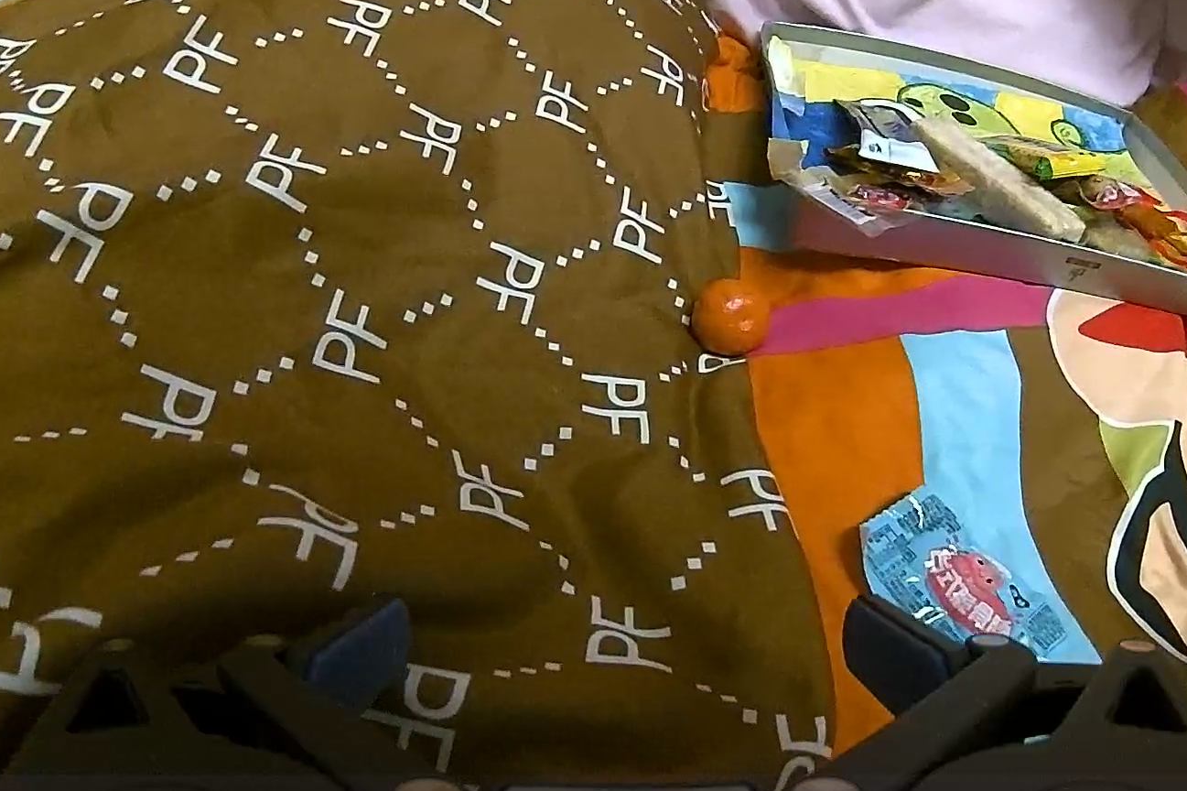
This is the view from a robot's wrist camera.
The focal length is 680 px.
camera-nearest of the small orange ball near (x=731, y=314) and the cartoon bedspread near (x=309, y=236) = cartoon bedspread
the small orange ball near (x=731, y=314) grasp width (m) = 0.04
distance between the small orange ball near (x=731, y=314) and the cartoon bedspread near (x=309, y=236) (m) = 0.18
